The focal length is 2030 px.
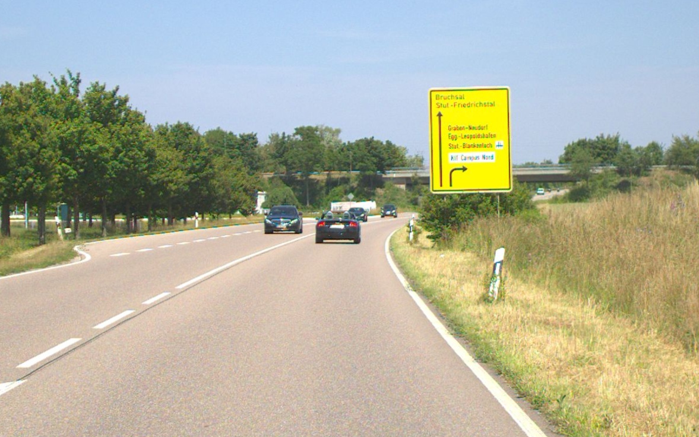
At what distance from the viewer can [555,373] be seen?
17.4 meters

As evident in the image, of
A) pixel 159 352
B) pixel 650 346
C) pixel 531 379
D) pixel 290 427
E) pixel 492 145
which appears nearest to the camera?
pixel 290 427

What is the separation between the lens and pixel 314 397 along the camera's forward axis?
52.8 feet

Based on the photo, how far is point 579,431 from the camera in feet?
44.5

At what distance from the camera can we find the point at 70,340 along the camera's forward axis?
877 inches

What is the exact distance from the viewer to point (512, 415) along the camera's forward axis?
14817 millimetres

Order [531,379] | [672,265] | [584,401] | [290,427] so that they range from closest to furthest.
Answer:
[290,427]
[584,401]
[531,379]
[672,265]

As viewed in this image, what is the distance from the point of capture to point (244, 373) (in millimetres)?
18198

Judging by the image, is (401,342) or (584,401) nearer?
(584,401)

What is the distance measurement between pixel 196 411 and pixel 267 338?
312 inches

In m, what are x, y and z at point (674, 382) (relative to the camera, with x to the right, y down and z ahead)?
(2.83, 1.41, 17.72)

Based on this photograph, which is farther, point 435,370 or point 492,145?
point 492,145

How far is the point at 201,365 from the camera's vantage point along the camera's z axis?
18.9m

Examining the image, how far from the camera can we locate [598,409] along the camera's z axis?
575 inches

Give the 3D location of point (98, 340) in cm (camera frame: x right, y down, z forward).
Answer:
(-276, 133, 2226)

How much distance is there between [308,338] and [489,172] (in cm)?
4634

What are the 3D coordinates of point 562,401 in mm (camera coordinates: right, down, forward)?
(1594, 1361, 15243)

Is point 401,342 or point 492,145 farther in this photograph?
point 492,145

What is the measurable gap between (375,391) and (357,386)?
18.1 inches

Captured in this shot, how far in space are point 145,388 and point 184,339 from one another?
5.83 metres

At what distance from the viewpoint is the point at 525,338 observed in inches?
863

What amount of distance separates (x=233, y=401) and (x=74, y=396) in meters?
1.30

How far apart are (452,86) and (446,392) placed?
52.8m
